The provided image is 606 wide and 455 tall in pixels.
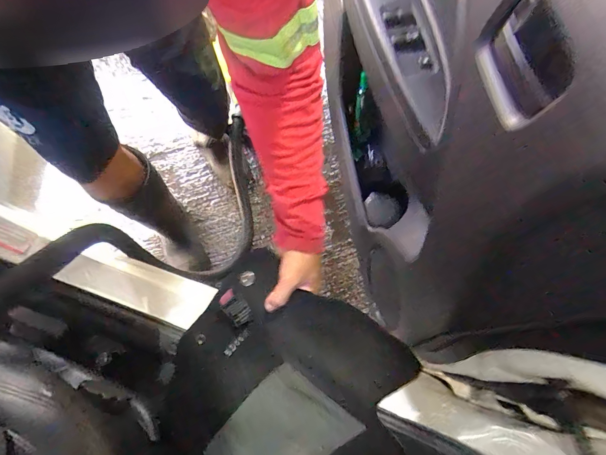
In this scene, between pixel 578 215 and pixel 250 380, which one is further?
pixel 250 380

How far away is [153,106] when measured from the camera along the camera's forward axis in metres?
1.265

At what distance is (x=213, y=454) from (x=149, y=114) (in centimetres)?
117.0

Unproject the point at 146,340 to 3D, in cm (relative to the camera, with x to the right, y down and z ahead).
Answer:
(-30.7, 22.1, 64.3)

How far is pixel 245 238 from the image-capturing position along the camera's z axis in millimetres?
1031

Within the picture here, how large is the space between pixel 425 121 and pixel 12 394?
618 mm

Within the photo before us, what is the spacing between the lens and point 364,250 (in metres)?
0.570

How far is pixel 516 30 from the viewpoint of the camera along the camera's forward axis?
283 mm

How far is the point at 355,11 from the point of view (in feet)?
1.668

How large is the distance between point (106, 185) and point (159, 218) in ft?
0.617

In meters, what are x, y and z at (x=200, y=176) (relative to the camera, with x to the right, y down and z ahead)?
(-0.344, -0.170, 1.106)

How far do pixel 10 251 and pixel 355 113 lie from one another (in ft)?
2.230

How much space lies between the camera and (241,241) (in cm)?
102.9

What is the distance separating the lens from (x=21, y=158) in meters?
0.727

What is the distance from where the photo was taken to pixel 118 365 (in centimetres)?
63.5

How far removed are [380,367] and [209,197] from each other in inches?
31.06

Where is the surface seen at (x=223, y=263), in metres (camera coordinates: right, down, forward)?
(-0.244, 0.110, 1.013)

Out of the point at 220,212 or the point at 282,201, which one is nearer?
the point at 282,201

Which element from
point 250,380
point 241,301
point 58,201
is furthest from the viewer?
point 58,201

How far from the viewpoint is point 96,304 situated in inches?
24.94

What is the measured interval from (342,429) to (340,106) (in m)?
0.586

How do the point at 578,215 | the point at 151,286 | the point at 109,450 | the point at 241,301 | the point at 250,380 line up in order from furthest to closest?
1. the point at 151,286
2. the point at 250,380
3. the point at 241,301
4. the point at 109,450
5. the point at 578,215

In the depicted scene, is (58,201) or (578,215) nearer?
(578,215)
